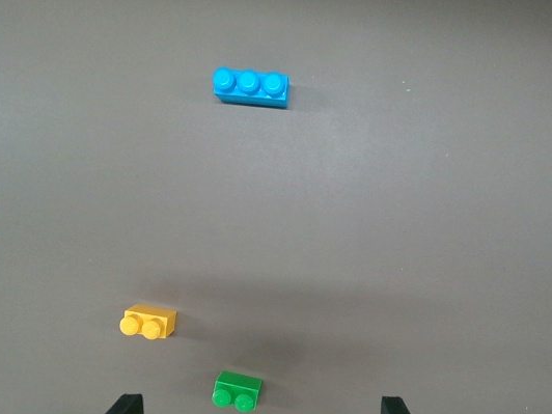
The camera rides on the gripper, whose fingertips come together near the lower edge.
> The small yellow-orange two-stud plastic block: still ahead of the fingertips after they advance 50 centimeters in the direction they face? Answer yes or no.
No.
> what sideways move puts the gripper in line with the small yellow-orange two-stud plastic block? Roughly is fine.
18 centimeters left.
